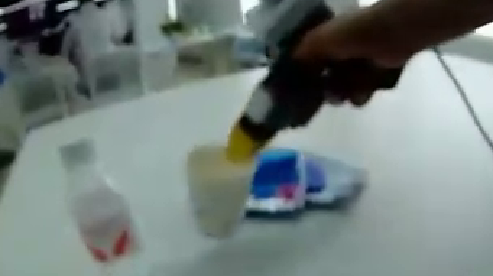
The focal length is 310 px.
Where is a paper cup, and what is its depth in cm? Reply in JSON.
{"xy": [219, 182], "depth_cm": 29.1}
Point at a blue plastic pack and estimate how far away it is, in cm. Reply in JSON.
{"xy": [292, 179], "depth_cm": 42.0}
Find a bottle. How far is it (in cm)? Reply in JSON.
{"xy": [97, 204], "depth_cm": 22.6}
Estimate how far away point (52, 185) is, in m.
0.496
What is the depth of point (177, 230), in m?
0.385
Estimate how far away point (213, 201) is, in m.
0.298
